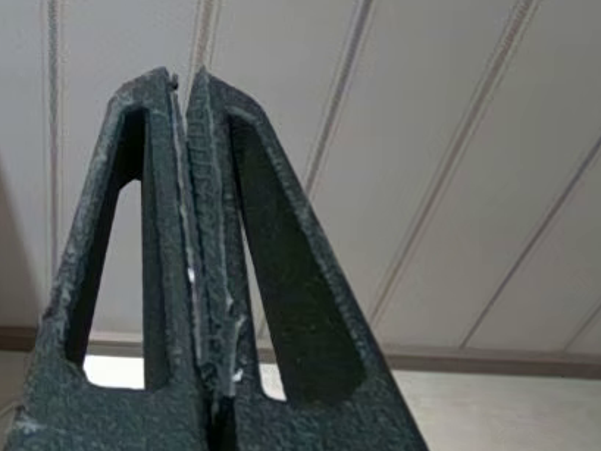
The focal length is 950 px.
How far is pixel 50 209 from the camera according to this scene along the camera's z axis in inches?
34.46

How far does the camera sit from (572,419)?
1.245 meters

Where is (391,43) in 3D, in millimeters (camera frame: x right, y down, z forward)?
(63, -132, 708)

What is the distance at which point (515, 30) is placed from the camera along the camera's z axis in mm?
706

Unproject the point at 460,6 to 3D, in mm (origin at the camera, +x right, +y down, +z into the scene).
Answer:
(107, -152, 683)

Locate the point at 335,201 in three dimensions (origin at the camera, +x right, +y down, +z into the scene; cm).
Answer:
(2.7, -2.2, 87.3)

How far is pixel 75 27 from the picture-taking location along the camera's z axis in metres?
0.676

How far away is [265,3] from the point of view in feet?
2.202

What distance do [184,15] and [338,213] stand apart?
0.917ft

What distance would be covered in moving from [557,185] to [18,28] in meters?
0.471

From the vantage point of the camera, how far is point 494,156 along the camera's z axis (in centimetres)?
82.3

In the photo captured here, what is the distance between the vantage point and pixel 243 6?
2.199 ft

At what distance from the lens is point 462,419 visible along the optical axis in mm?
1219

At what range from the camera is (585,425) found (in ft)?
4.080
